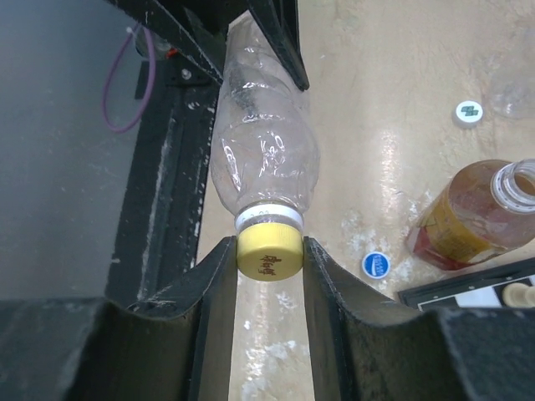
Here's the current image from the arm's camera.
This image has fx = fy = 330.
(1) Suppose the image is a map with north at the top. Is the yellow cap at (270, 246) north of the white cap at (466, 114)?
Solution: No.
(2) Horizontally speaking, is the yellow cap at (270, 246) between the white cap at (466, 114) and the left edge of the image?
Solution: Yes.
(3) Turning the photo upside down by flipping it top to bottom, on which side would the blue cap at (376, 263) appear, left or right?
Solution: Right.
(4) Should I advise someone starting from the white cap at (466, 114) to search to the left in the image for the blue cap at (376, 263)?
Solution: Yes.
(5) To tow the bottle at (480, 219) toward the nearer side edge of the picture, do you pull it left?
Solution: No.
